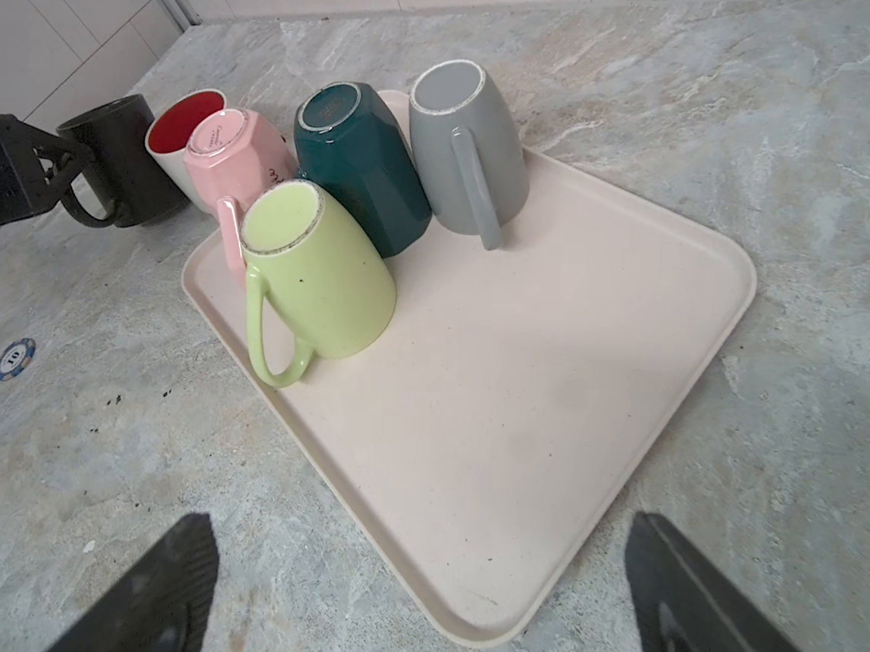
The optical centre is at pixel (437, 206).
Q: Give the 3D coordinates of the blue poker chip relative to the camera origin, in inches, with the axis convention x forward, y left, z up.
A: [18.9, 14.9, -3.6]
